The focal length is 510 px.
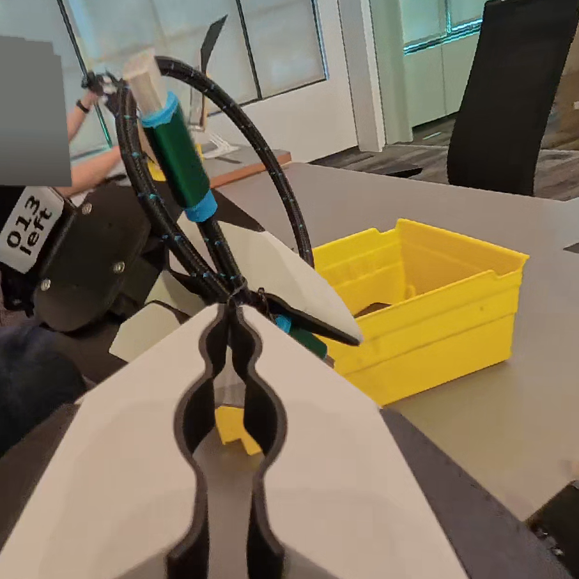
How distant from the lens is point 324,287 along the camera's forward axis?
18.6cm

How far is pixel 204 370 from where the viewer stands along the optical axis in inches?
4.00

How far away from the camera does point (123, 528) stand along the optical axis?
6.6 centimetres

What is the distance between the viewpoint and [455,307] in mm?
460

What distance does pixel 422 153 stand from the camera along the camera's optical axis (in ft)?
16.170

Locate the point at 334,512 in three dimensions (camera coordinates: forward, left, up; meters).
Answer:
(0.073, -0.006, -0.033)

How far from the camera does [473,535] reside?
72 mm

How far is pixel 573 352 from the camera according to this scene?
507mm

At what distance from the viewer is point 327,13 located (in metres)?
5.318

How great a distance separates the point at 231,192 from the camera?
178.4 centimetres
